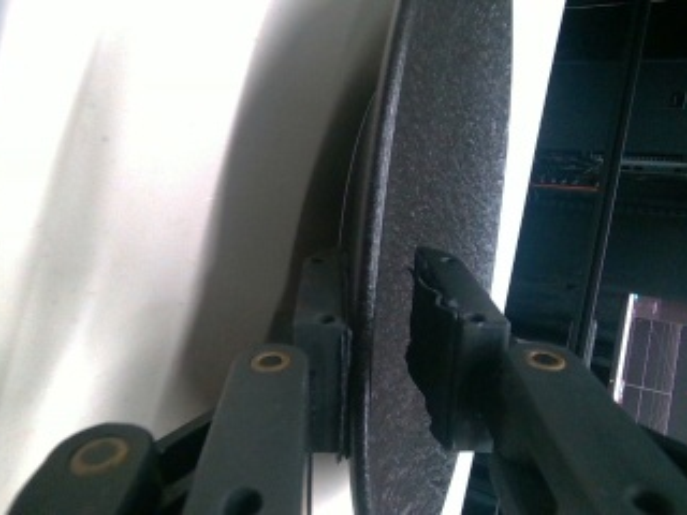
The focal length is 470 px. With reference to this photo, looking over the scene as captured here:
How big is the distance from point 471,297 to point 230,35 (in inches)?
2.78

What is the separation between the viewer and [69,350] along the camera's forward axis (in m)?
0.074

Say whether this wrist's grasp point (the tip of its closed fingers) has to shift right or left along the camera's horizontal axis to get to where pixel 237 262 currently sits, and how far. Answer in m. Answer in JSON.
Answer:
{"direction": "left", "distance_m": 0.032}

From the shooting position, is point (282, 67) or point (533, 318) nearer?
point (282, 67)

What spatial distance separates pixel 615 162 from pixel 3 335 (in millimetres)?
1272

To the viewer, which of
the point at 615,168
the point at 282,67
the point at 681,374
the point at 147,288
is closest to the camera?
the point at 147,288

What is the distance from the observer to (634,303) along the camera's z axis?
1.534m

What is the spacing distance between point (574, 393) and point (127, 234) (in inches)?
2.91

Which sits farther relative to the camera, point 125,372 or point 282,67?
point 282,67

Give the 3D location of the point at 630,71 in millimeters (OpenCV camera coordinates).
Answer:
(705, -457, 1143)

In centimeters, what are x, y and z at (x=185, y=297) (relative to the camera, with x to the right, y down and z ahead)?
(-3.2, 0.8, 9.4)

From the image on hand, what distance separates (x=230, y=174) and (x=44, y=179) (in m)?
0.040

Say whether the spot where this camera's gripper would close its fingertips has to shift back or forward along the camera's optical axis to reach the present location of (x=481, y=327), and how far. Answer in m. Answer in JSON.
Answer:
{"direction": "back", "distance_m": 0.037}

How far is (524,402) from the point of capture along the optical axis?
0.064 meters

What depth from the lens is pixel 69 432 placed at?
0.250 ft

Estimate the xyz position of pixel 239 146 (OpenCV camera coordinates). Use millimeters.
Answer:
(-23, -24, 102)

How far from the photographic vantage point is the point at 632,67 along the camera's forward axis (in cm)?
114.1

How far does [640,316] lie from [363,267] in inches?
68.56

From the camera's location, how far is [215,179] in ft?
0.318

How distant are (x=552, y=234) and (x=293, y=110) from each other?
1892 millimetres

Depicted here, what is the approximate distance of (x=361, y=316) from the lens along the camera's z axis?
8.5 cm

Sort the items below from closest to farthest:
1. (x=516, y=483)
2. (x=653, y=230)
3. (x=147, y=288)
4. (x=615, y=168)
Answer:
(x=516, y=483) → (x=147, y=288) → (x=615, y=168) → (x=653, y=230)

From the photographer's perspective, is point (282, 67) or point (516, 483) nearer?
point (516, 483)

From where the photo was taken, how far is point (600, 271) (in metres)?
1.109

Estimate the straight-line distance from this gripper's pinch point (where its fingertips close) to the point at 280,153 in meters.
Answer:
0.040

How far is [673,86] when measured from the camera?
1.332 m

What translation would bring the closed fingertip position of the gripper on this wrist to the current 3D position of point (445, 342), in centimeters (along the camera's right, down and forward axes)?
(0.9, 0.8, -3.3)
